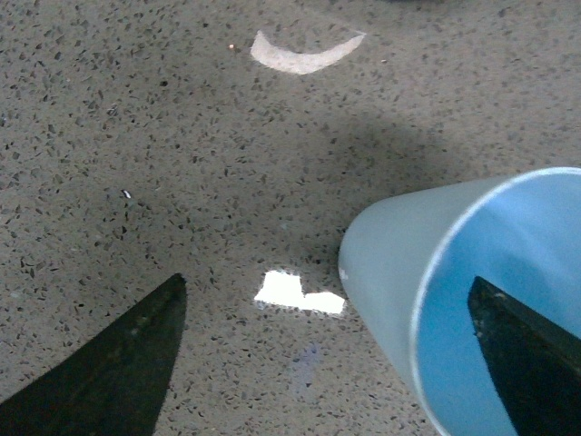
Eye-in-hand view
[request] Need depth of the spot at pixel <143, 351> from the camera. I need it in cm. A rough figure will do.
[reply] 8 cm.
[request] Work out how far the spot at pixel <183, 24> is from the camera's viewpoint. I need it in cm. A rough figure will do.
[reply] 14 cm.
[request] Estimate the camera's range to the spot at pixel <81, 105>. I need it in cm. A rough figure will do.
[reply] 14 cm.
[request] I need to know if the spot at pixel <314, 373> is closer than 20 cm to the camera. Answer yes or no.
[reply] Yes.
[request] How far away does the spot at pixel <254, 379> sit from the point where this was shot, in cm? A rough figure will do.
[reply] 16 cm.
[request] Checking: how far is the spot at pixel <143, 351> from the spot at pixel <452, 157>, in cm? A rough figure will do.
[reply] 16 cm.
